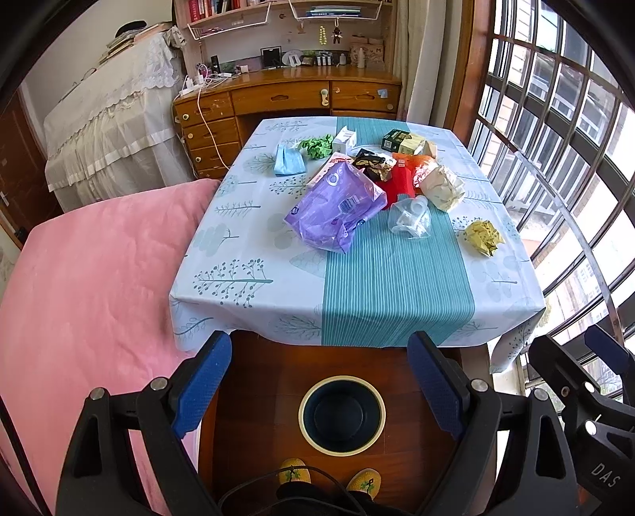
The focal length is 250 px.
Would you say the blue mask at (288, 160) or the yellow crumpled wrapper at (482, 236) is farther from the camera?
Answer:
the blue mask
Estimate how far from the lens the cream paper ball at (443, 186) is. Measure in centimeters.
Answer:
39.3 centimeters
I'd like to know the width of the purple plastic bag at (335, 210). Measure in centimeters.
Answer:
9.1 centimeters
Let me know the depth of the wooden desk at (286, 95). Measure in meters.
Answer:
0.956 meters
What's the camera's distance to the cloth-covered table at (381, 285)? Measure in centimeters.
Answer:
33.5 centimeters
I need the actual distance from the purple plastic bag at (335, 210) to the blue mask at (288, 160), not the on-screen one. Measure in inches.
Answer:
8.3 inches
